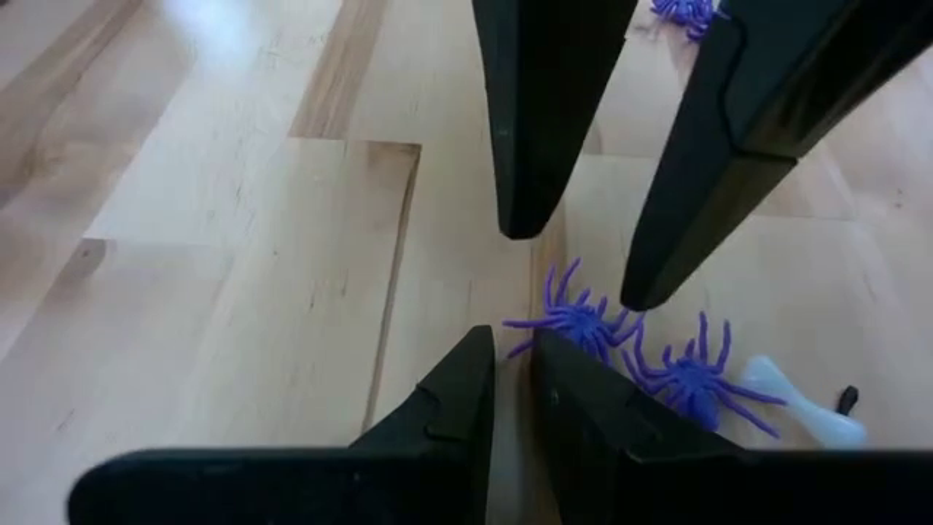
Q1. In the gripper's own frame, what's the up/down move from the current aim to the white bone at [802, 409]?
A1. Down 0.8 cm.

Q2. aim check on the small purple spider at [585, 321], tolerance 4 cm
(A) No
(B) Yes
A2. B

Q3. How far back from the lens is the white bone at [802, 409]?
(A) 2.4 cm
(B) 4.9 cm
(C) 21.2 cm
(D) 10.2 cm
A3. D

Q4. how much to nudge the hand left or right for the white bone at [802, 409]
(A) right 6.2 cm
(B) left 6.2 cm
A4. A

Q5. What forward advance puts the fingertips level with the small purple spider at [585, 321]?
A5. 0.6 cm.

